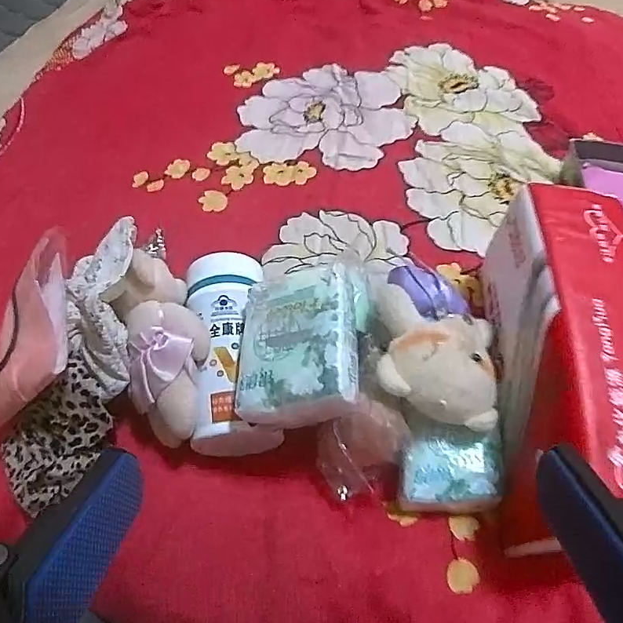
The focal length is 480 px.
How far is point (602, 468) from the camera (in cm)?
16.0
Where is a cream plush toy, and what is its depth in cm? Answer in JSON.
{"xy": [435, 363], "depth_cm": 20.9}
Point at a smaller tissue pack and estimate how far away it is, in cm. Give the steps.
Pixel: (305, 320)
Opposite edges: (293, 427), (309, 269)
Apparent size = √((309 − 293)² + (427 − 269)²) = 159 px
Real size ≈ 7.6 cm
Depth = focal length × real size / apparent size = 480 × 7.6 / 159 = 22.9 cm
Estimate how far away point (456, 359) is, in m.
0.21
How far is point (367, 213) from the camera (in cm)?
33.6
